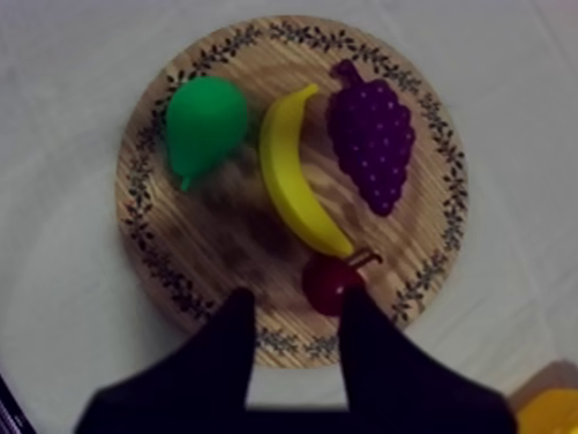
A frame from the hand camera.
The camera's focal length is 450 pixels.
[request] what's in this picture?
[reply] a robot gripper or hand-held gripper is over a round wooden board with a toy-like banana, purple grapes, a green pear-shaped fruit and a small red fruit on it.
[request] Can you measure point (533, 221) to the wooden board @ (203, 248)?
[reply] roughly 32.3 cm
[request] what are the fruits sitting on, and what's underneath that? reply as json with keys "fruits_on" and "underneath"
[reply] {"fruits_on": "round wooden board with a dark leafy border", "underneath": "pale whitish surface"}
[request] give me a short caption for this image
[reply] toy fruit on a round wooden board
